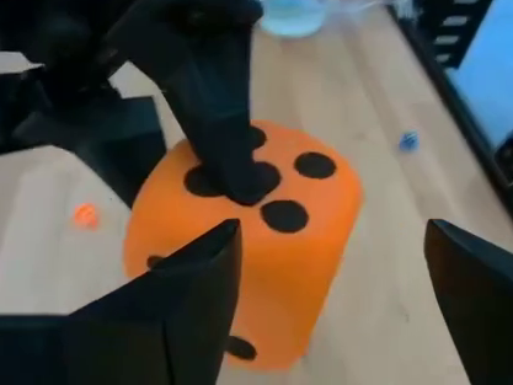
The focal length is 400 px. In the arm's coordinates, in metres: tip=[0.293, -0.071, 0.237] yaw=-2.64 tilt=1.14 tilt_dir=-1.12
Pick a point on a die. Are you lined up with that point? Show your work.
Die: at (298, 224)
Going straight down, the gripper lands at: (304, 318)
Gap right in the picture ≈ -0.006 m
Gap up in the picture ≈ 0.023 m
Picture right, in the arm's axes = (cos(yaw), sin(yaw)) = (cos(-2.64), sin(-2.64)) = (-0.877, -0.481)
Picture up, in the arm's axes = (-sin(yaw), cos(yaw)) = (0.481, -0.877)
Move = gap right × picture right + gap up × picture up = -0.006 × (-0.877, -0.481) + 0.023 × (0.481, -0.877) = (0.016, -0.017) m
New position = tip + move = (0.293, -0.071) + (0.016, -0.017) = (0.309, -0.088) m
Distance to move = √(0.016² + (-0.017)²) = 0.023 m
Lined up (within 0.02 m)? 0.023 ≥ 0.02, so no
